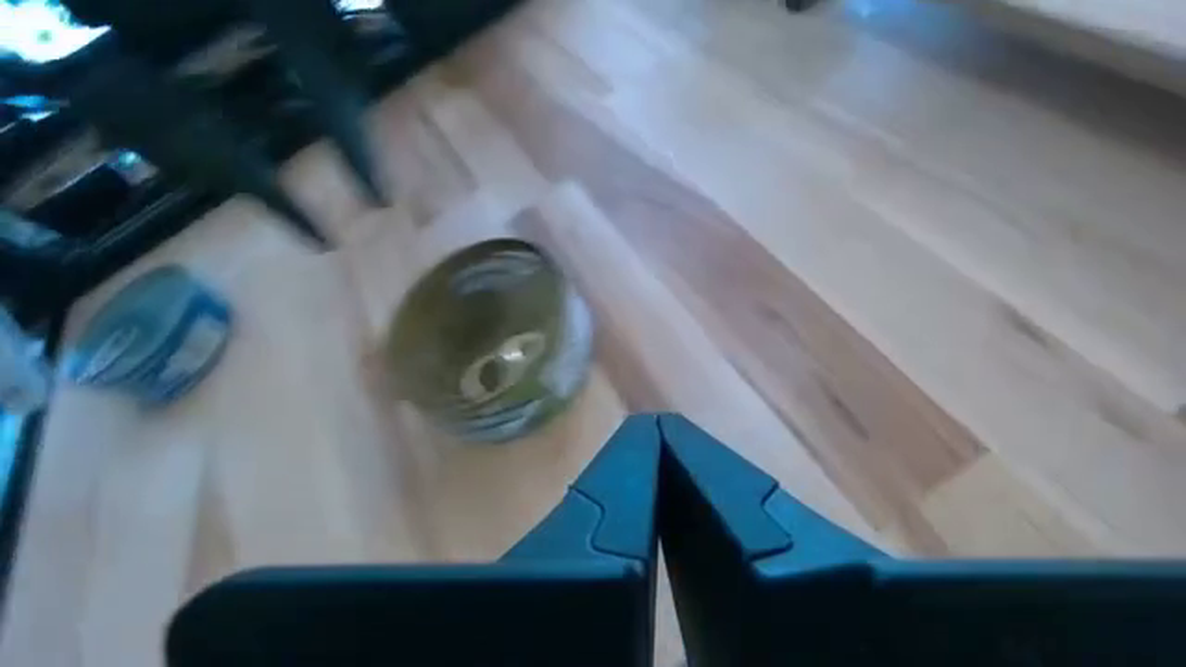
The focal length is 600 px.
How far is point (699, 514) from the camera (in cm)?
7.3
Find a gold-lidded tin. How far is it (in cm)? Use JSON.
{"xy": [493, 343], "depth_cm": 27.2}
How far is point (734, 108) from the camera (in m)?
0.313
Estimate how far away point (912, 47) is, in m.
0.291
